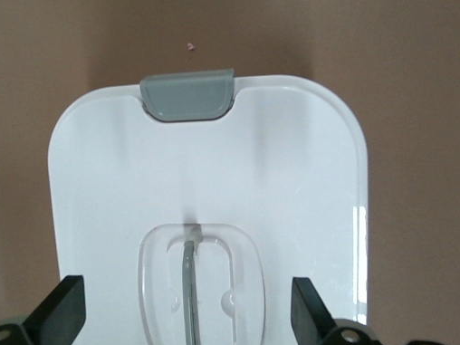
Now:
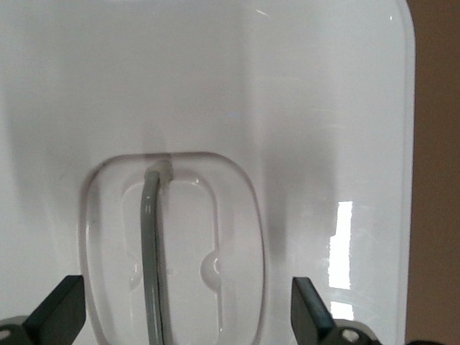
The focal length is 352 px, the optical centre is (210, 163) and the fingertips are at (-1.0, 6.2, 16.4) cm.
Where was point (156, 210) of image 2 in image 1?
[191, 260]
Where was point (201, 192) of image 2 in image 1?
[221, 250]
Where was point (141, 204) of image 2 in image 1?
[182, 255]
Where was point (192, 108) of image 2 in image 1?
[215, 194]
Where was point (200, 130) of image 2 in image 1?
[221, 209]
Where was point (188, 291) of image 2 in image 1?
[212, 316]
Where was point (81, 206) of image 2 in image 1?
[139, 257]
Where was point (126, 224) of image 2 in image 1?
[170, 269]
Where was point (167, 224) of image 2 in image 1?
[197, 270]
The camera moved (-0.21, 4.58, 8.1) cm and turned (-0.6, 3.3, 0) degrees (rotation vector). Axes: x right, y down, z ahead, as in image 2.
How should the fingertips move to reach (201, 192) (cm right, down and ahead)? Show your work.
In image 1: (221, 250)
Lens distortion: small
Corrected for the turn = (221, 250) rotated by (0.6, -3.3, 0) degrees = (201, 246)
Shift in y = 246 - 192 = 54 px
Pixels from centre = 246 - 163 = 83 px
Depth = (focal length * move down - pixels from centre * move ahead) / shift = (352 * 4.58 - 83 * 8.1) / 54 = (1612.16 - 672.3) / 54 = 939.86 / 54 = 17.4 cm
Right of the camera = (x - centre x) * depth / focal length = (201 - 210) * 17.4 / 352 = -0.4 cm
Down from the camera = (y - centre y) * depth / focal length = (192 - 163) * 17.4 / 352 = 1.4 cm
Offset = (right, down, depth) - fingertips = (-0.4, 1.4, 17.4) - (-1.0, 6.2, 16.4) = (0.6, -4.8, 1.0) cm
Is that point where the fingertips would close? no
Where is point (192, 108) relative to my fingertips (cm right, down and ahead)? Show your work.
In image 1: (215, 194)
Lens distortion: small
Corrected for the turn = (215, 194) rotated by (0.6, -3.3, 0) degrees = (195, 190)
Shift in y = 190 - 108 = 82 px
Pixels from centre = 190 - 163 = 27 px
Depth = (focal length * move down - pixels from centre * move ahead) / shift = (352 * 4.58 - 27 * 8.1) / 82 = (1612.16 - 218.7) / 82 = 1393.46 / 82 = 17.0 cm
Right of the camera = (x - centre x) * depth / focal length = (192 - 210) * 17.0 / 352 = -0.9 cm
Down from the camera = (y - centre y) * depth / focal length = (108 - 163) * 17.0 / 352 = -2.7 cm
Offset = (right, down, depth) - fingertips = (-0.9, -2.7, 17.0) - (-1.0, 6.2, 16.4) = (0.1, -8.9, 0.6) cm
Is that point where the fingertips would close? no
